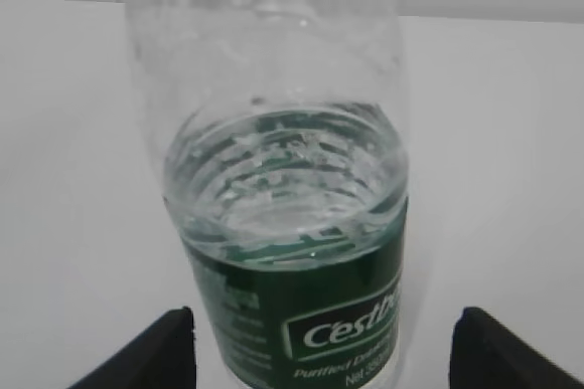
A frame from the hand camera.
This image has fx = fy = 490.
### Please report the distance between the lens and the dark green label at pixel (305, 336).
I'd estimate 0.12 meters.

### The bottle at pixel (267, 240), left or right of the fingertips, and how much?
Looks like 0.01 meters left.

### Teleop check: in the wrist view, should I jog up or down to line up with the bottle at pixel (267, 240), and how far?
Moving 0.03 meters up aligns it.

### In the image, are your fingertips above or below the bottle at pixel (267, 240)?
In the image, the fingertips are below the bottle at pixel (267, 240).

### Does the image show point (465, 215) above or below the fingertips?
Point (465, 215) appears above the fingertips in the image.

